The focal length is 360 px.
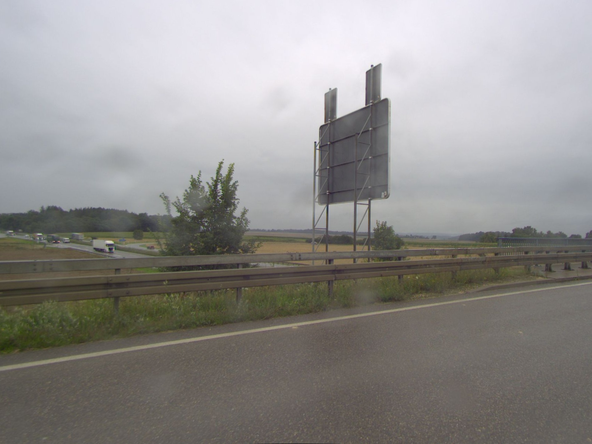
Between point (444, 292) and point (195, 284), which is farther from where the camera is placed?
point (444, 292)

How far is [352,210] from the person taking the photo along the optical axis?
9.15 meters

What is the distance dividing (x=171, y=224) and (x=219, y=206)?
1984mm

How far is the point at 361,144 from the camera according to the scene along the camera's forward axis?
32.0 feet

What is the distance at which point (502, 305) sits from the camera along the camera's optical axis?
6.74 meters

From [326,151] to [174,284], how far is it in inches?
269

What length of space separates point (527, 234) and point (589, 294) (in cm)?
558

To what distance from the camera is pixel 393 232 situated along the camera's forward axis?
17.1 meters

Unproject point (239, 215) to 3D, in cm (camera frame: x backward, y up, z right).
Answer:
(-1666, 30, -258)

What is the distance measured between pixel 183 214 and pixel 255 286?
31.5 ft

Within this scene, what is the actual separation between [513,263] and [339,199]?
275 inches

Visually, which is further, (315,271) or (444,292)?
(444,292)

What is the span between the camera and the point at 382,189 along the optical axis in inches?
358

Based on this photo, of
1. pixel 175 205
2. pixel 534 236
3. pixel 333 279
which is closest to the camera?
pixel 333 279

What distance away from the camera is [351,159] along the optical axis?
9.19 metres

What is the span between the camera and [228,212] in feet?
46.0

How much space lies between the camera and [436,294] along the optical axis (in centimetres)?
777

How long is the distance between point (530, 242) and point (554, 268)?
1.96 meters

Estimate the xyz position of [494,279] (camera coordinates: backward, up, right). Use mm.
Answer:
(-9519, -1447, 5205)

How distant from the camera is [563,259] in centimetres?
1283

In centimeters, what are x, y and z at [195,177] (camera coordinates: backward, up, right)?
(-1492, 175, -409)

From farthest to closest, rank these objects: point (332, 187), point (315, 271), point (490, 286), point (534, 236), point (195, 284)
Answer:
1. point (534, 236)
2. point (332, 187)
3. point (490, 286)
4. point (315, 271)
5. point (195, 284)

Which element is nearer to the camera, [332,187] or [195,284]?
[195,284]
